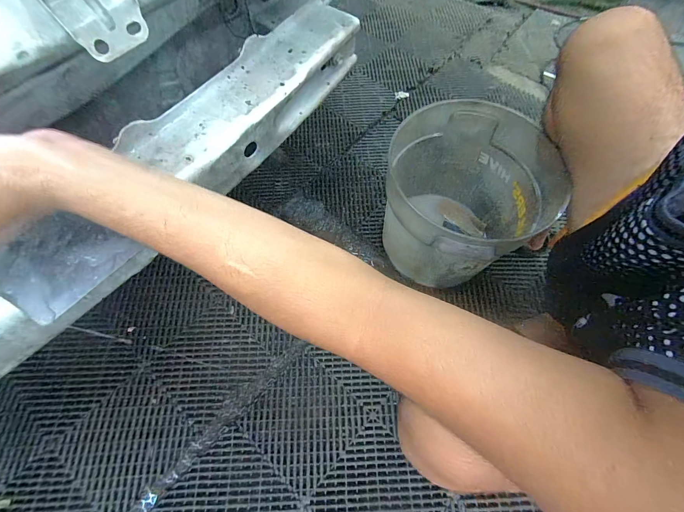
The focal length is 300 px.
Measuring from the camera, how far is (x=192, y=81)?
461mm

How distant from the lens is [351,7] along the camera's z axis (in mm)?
1203

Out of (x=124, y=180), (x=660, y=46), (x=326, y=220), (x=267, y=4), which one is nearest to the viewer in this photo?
(x=124, y=180)

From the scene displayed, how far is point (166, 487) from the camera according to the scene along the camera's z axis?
1.910 ft

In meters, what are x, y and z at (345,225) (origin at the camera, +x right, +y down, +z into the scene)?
(0.009, -0.083, 0.826)

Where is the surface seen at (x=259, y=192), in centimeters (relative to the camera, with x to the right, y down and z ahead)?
(-22.8, -17.6, 85.0)

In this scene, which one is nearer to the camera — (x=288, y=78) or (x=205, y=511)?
(x=288, y=78)

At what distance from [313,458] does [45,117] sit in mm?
654

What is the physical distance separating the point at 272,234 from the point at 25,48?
0.21m

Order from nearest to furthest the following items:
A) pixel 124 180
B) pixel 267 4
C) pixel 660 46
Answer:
pixel 124 180 < pixel 660 46 < pixel 267 4

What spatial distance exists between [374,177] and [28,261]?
76.4 centimetres

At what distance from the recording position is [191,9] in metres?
0.33

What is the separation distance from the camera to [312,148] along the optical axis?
0.93m

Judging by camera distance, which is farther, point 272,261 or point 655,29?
point 655,29

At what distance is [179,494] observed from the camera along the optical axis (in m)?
0.58

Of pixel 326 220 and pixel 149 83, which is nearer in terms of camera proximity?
pixel 149 83

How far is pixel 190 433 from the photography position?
618mm

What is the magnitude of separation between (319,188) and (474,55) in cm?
78.3

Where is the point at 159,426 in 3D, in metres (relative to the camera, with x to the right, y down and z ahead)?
(-0.372, 0.347, 0.622)

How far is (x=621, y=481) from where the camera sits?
12.3 centimetres

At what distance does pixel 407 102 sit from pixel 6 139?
3.342 feet

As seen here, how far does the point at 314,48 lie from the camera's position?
40.1 centimetres

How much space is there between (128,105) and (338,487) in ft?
2.33
